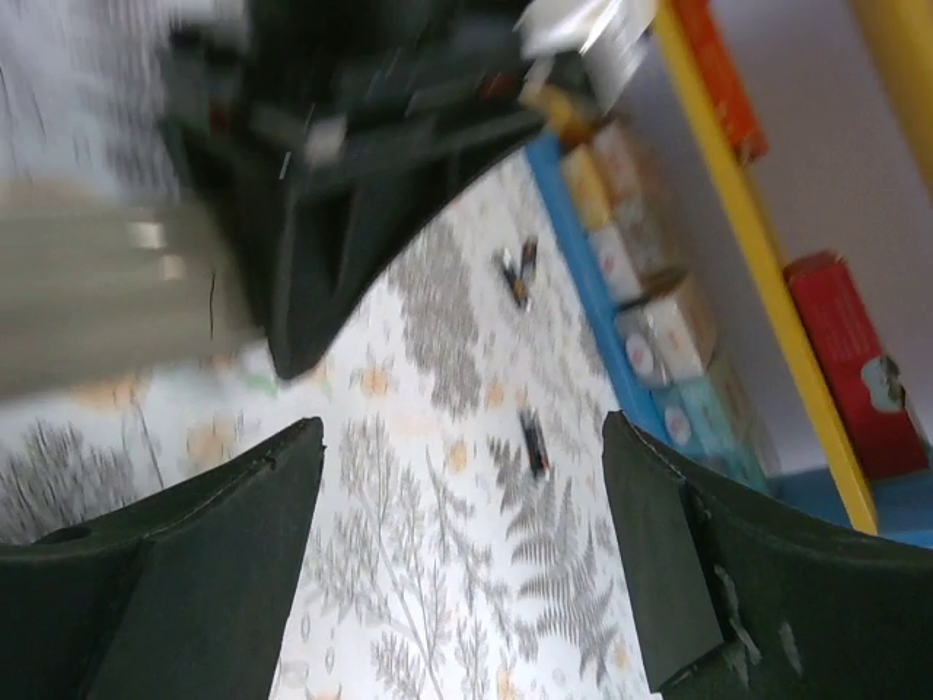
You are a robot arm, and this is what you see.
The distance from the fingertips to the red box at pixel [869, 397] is 0.44 meters.
